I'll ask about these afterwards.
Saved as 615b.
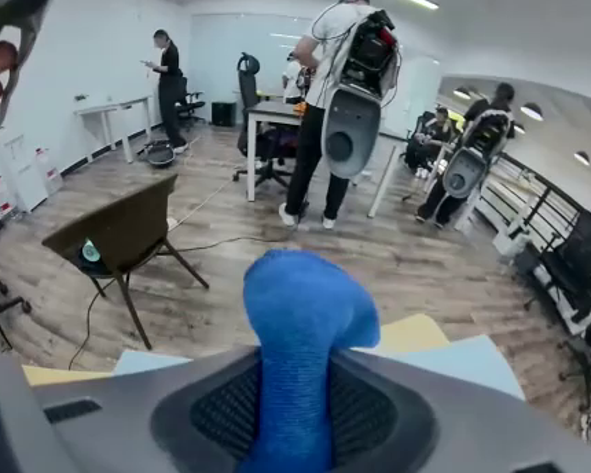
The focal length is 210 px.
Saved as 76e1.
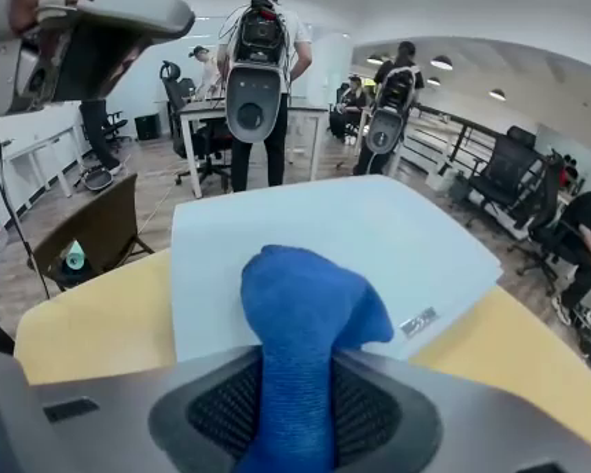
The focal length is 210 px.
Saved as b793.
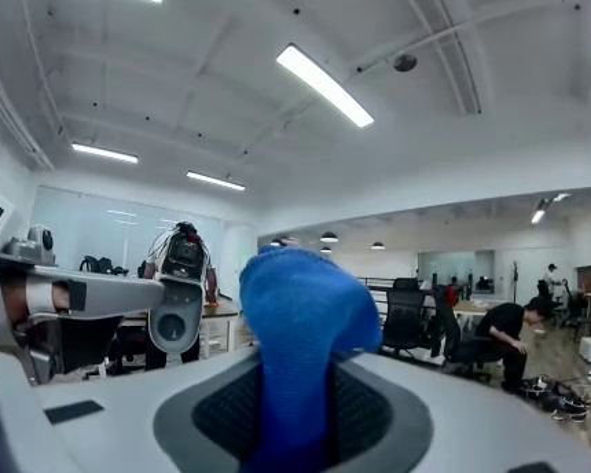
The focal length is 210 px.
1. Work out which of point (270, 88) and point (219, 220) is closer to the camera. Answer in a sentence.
It looks like point (270, 88) is nearer.
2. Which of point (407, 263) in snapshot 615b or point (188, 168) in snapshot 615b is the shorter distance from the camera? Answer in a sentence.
Point (407, 263) in snapshot 615b is the nearer one.
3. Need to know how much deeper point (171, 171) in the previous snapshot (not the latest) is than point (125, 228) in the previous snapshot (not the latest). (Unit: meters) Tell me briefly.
Just about 1.59 metres.
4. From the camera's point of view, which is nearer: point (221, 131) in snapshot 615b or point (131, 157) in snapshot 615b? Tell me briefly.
Looks like point (131, 157) in snapshot 615b.
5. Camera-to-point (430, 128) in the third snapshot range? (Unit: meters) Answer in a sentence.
I'd say 2.59 metres.
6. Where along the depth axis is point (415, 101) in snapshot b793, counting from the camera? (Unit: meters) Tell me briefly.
Estimated at 2.46 metres.
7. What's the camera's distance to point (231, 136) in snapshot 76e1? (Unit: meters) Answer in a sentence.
Point (231, 136) in snapshot 76e1 sits about 1.81 metres away.
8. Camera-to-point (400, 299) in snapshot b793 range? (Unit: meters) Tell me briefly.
About 2.48 metres.
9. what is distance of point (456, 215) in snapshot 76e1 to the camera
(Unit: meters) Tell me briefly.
Roughly 1.98 metres from the viewpoint.
